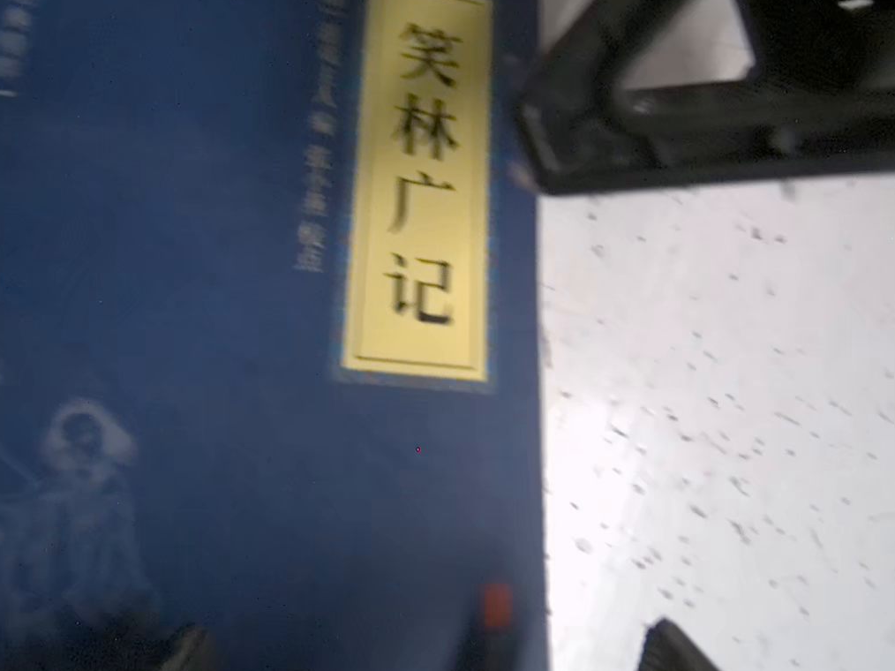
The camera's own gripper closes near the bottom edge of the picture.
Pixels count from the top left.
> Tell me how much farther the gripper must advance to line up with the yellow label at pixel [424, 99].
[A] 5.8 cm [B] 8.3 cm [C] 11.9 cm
[B]
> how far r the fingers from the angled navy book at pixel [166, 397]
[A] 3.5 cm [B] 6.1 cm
[B]
